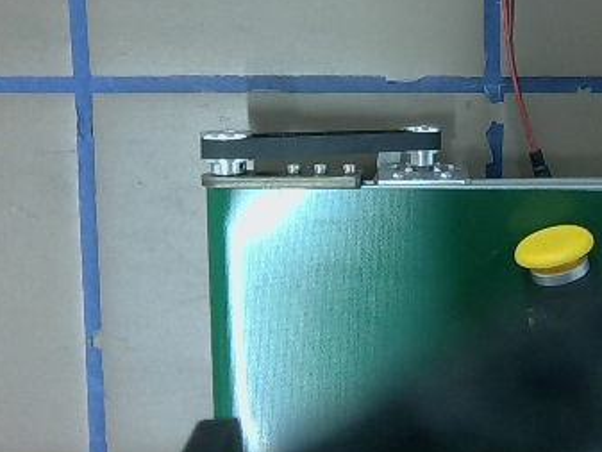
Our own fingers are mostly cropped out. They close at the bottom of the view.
**Question:** Forward distance along the gripper's axis, fingertips to the yellow button (centimetres)? No need to be exact. Don't use digits.
**Answer:** twenty-five centimetres

**Question:** what's the side-to-side gap from the fingers to the yellow button
Answer in centimetres. No need to be exact. Don't use digits.
**Answer:** five centimetres to the right

